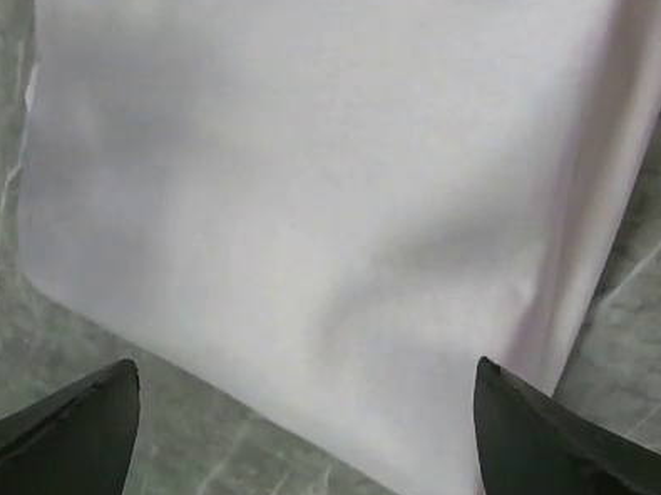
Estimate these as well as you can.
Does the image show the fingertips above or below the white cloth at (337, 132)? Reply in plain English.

In the image, the fingertips are below the white cloth at (337, 132).

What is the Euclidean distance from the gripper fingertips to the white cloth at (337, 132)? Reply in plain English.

Measured from the fingertips, the white cloth at (337, 132) is 89 mm away.

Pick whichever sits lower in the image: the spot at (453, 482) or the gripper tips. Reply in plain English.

The spot at (453, 482) is lower in the image.

